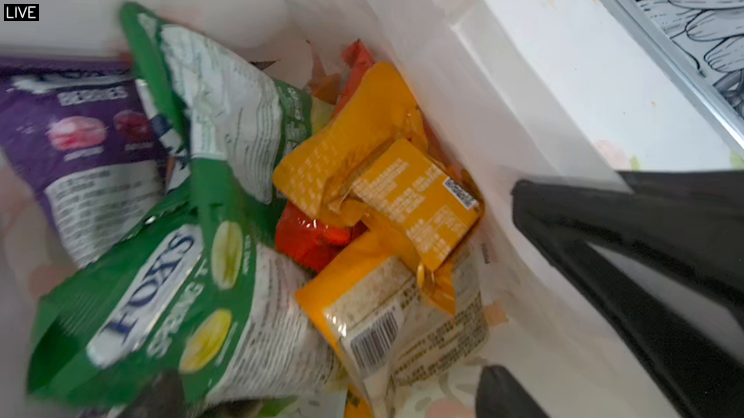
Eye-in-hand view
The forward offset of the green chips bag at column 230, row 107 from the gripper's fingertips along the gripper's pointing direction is 0.09 meters.
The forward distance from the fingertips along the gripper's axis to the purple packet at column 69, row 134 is 0.08 meters.
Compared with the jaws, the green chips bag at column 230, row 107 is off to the left.
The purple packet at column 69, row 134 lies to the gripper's left.
